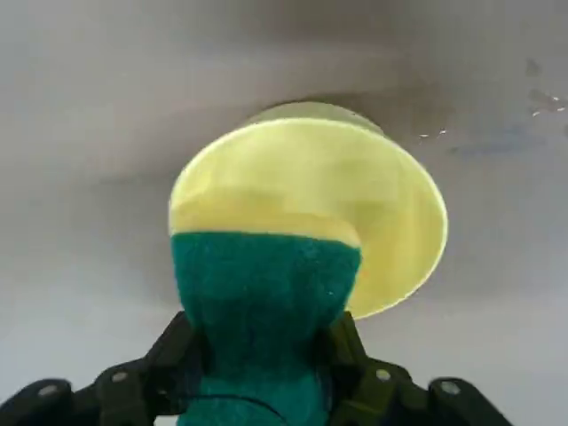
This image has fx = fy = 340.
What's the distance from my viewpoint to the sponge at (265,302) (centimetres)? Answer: Close to 11.4 centimetres.
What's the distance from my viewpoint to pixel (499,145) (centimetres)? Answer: Close to 16.5 centimetres.
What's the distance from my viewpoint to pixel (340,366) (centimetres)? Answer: Close to 10.5 centimetres.
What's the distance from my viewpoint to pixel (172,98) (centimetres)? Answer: Close to 16.2 centimetres.
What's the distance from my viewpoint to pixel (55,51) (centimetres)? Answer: Close to 15.1 centimetres.
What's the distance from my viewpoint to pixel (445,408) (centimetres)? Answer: Close to 8.8 centimetres.
